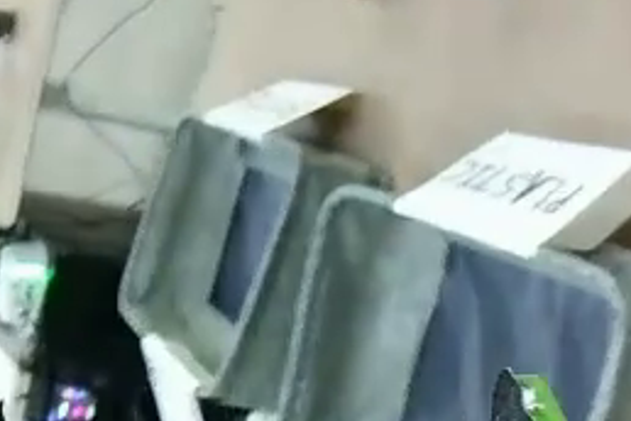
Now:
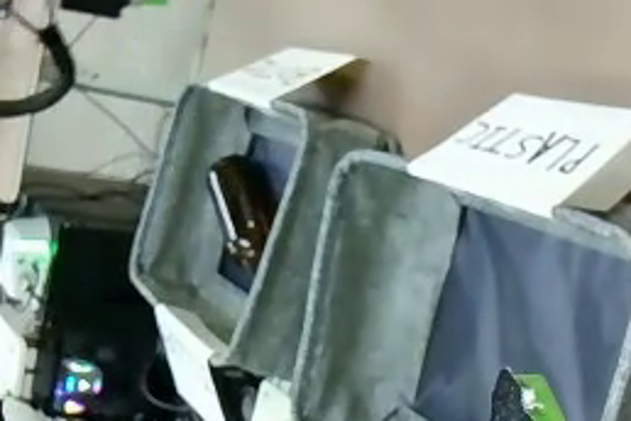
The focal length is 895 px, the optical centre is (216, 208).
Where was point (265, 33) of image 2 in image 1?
[261, 64]
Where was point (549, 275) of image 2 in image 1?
[533, 313]
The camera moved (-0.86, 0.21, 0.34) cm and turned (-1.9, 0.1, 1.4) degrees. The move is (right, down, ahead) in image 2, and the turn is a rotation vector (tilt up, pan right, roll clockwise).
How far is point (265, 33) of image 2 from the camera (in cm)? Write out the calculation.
Match in image 1: (261, 64)
Lens distortion: small
Corrected for the turn = (261, 64) rotated by (1.9, -0.1, -1.4) degrees = (256, 32)
Disparity in x = 256 − 265 = -9 px, too small to triangulate
Depth ≈ 95.3 cm
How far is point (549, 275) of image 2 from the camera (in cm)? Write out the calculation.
Match in image 1: (533, 313)
Lens distortion: too large to triangulate
Depth ≈ 55.8 cm
